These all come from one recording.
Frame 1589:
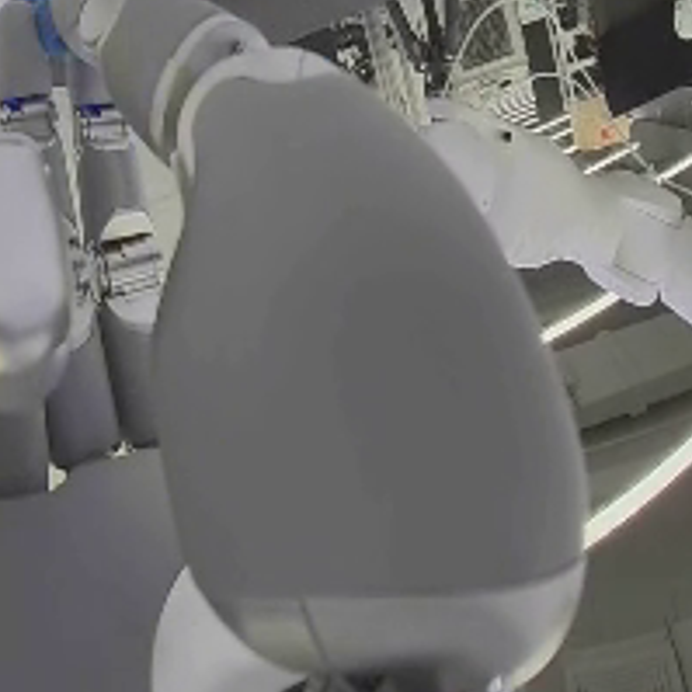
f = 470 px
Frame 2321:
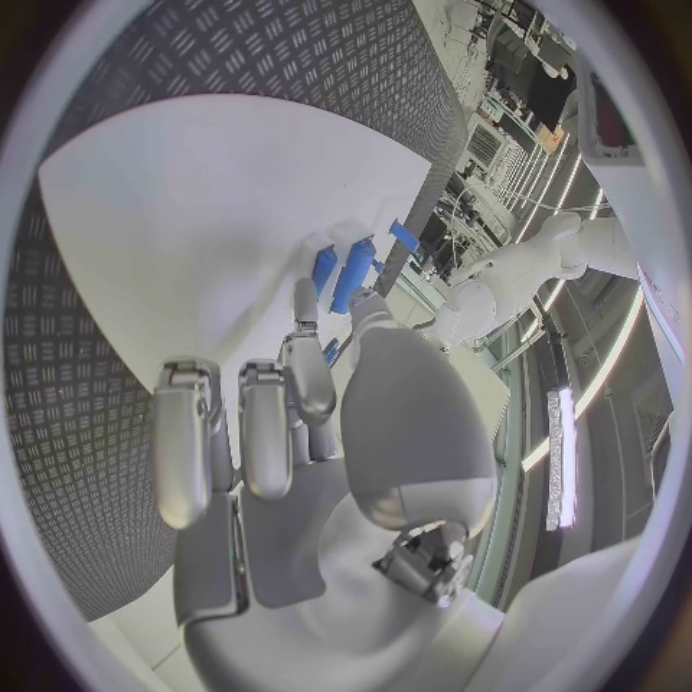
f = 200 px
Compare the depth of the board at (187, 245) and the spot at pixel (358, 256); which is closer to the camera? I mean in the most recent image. board at (187, 245)
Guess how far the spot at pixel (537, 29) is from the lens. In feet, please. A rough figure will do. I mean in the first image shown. 10
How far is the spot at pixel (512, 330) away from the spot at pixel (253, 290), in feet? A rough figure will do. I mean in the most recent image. 11
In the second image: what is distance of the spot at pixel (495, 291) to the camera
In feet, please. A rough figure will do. 1
